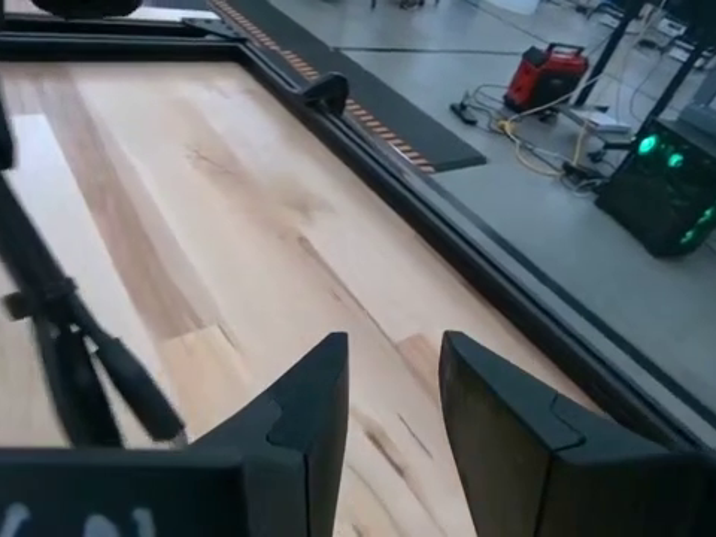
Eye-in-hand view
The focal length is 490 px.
point (120,24) vs point (336,272) depth delta ... 0.186m
camera distance difference point (525,215) vs point (9,282) ... 2.033m
est. distance point (501,220) to point (530,357) ... 1.971m
point (501,220) distance from viewpoint ... 2.207m
true distance point (120,24) to point (149,237) ... 0.350m
point (149,237) depth value ... 0.321m
